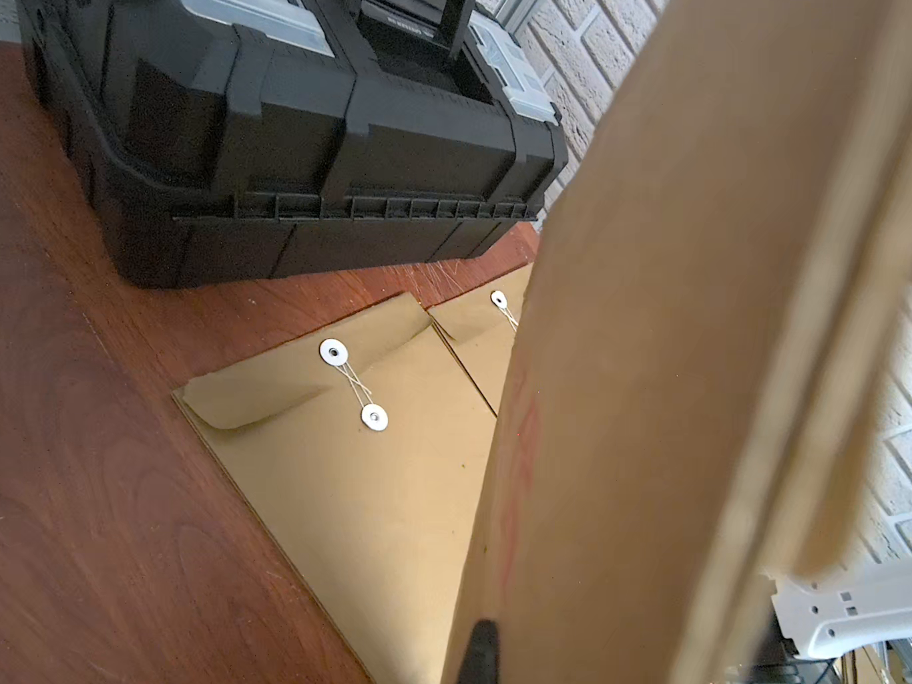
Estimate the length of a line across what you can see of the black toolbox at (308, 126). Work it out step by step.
Real size: about 39.6 cm
Edge pixels: (57, 126), (559, 126)
Size in the image = 559 - 57 = 502 px
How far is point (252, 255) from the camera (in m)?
0.331
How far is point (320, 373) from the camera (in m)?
0.371
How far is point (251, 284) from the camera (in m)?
0.368
